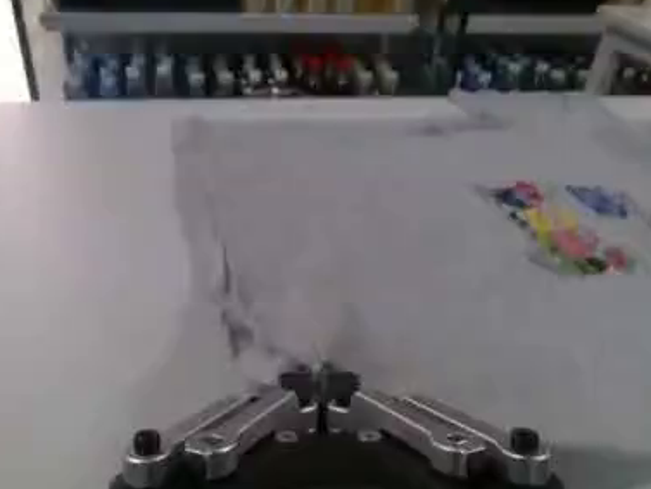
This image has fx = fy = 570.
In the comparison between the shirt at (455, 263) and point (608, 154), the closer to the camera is the shirt at (455, 263).
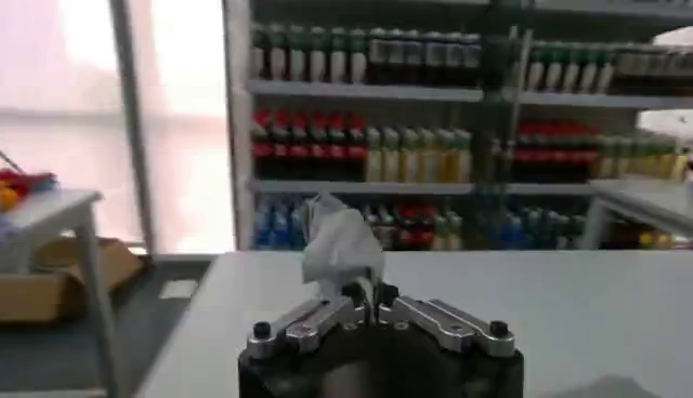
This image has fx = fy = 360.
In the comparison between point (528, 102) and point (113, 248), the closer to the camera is point (528, 102).
